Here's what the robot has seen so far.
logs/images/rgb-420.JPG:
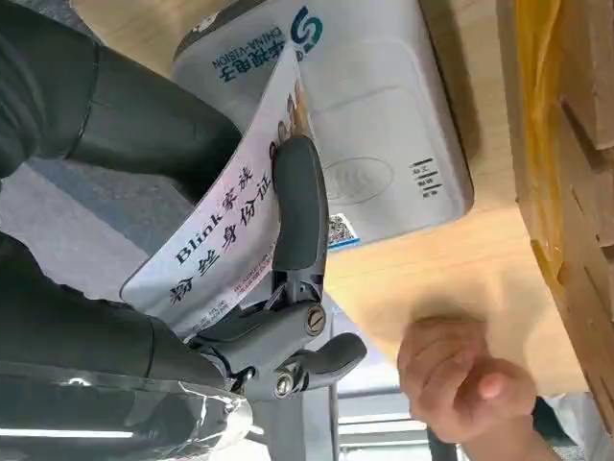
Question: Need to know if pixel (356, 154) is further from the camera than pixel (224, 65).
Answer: yep

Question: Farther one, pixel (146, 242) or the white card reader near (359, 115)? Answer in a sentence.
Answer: Pixel (146, 242) lies farther out.

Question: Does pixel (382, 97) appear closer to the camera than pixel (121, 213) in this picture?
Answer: yep

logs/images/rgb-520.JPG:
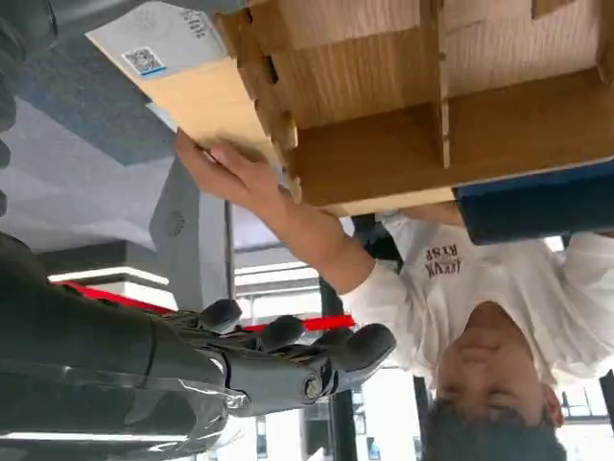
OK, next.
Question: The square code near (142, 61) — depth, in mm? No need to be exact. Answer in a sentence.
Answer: The square code near (142, 61) sits about 290 millimeters away.

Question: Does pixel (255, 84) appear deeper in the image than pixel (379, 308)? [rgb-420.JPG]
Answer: nope

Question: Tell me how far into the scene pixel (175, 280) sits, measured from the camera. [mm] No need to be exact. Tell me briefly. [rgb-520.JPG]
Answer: Roughly 1347 millimeters.

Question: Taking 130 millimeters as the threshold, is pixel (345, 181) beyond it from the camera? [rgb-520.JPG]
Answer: yep

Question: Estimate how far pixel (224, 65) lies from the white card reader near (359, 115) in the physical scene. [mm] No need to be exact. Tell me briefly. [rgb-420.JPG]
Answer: 48 millimeters or so.

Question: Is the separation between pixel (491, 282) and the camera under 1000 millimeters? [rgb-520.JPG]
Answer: yep

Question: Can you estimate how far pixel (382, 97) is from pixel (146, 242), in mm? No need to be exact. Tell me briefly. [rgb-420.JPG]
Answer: 1562 millimeters

